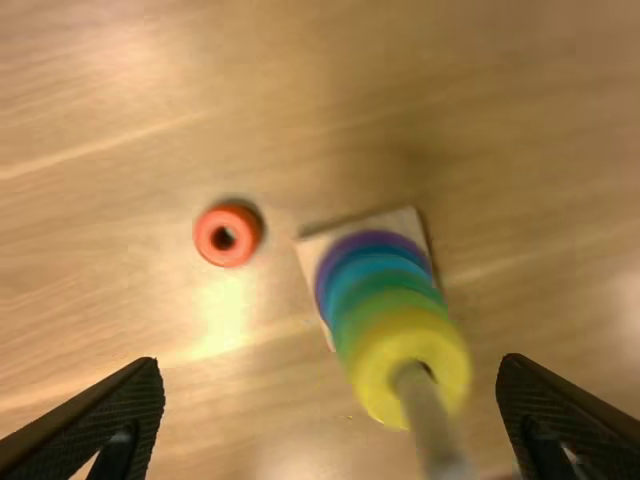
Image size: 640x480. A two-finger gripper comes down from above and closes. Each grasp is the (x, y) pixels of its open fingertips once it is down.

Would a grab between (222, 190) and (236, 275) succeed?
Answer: Yes

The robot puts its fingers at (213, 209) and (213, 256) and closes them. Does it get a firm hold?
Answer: No

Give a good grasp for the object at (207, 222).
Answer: [[195, 200], [263, 265]]

